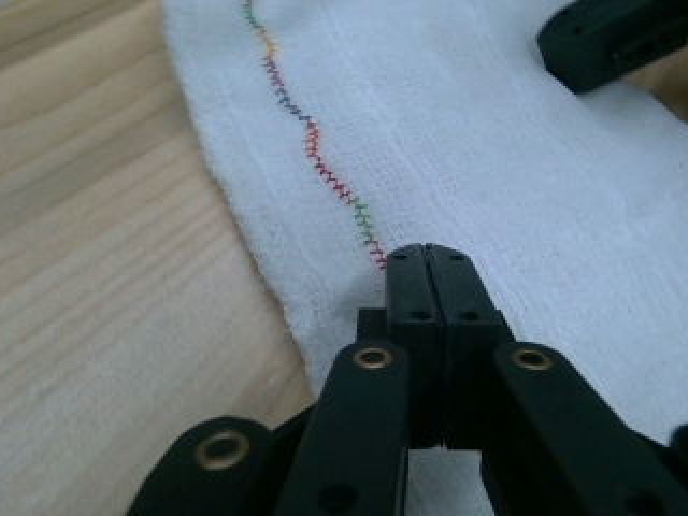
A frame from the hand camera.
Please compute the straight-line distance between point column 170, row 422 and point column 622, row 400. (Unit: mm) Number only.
93

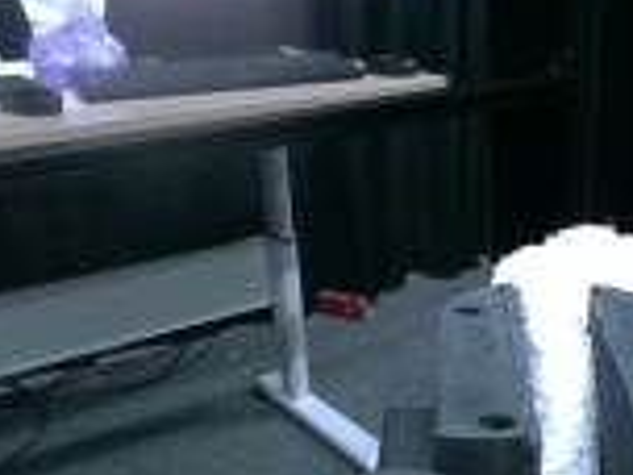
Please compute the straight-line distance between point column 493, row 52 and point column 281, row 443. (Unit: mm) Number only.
878

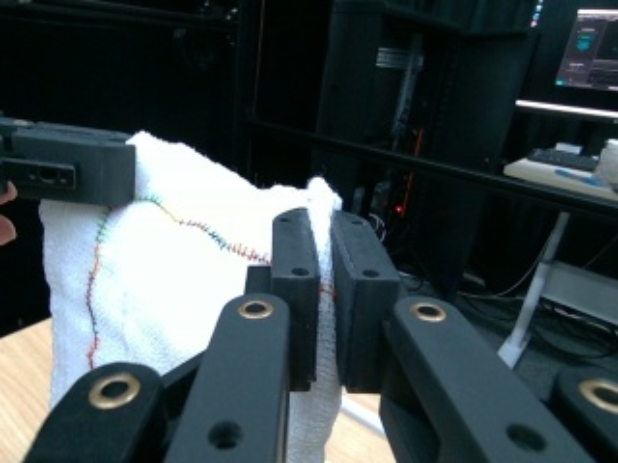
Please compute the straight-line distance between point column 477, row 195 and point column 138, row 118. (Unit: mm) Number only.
1167

